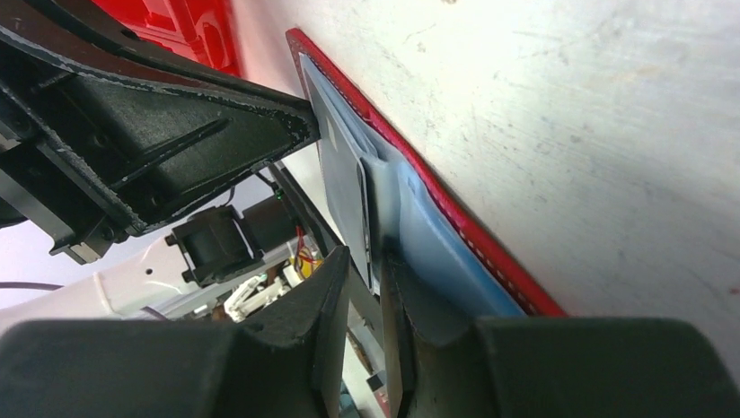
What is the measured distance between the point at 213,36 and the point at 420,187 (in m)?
0.26

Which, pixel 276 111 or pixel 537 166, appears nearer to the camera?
pixel 537 166

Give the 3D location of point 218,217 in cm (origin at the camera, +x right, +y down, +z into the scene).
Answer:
(-17.8, 1.0, 46.0)

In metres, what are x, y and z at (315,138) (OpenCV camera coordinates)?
(-0.022, -0.029, 0.160)

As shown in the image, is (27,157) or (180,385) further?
(27,157)

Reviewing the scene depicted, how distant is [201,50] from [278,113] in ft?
0.56

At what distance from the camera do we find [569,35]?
45mm

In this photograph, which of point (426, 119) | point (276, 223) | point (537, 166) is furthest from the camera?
point (276, 223)

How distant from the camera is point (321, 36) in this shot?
122 millimetres

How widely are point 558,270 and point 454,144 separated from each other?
0.03 m

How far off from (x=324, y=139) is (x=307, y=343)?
0.350 feet

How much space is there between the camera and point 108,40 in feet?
0.47

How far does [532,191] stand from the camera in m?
0.07

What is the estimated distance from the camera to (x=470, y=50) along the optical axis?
0.06 meters

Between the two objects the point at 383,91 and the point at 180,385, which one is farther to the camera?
the point at 383,91

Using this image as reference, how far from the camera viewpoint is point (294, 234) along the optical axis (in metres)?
0.50

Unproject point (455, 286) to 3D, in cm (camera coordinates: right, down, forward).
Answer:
(2.2, 1.9, 9.8)

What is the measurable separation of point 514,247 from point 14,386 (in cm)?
7.5

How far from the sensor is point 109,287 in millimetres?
410

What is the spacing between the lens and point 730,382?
0.03m

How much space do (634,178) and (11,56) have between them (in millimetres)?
173

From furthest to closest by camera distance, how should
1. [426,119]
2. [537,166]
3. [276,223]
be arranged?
1. [276,223]
2. [426,119]
3. [537,166]

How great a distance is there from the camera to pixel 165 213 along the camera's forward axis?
0.16 metres
